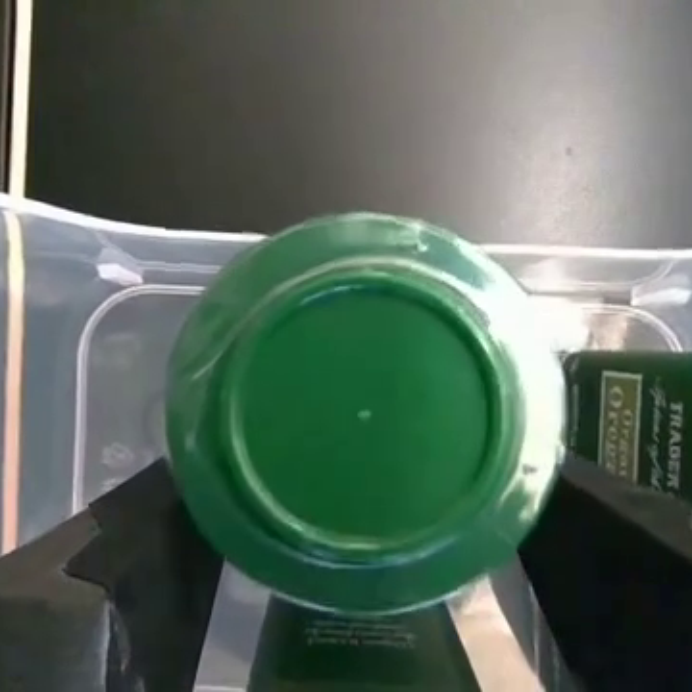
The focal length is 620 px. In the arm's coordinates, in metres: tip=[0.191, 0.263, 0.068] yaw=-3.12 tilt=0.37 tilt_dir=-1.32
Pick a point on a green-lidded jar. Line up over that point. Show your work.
Green-lidded jar: at (360, 412)
Where the gripper would land: (369, 456)
Offset right in the picture: about -0.001 m
Offset up in the picture: about 0.012 m
Picture right, in the arm's axes = (cos(yaw), sin(yaw)) = (cos(-3.12), sin(-3.12)) = (-1.000, -0.022)
Picture up, in the arm's axes = (-sin(yaw), cos(yaw)) = (0.022, -1.000)
Move = offset right * picture right + offset up * picture up = -0.001 * (-1.000, -0.022) + 0.012 * (0.022, -1.000) = (0.001, -0.012) m
New position = tip + move = (0.191, 0.263) + (0.001, -0.012) = (0.192, 0.251) m
Length of the move = sqrt(0.001^2 + (-0.012)^2) = 0.012 m
Lined up before the move (within 0.02 m)? 0.012 < 0.02, so yes
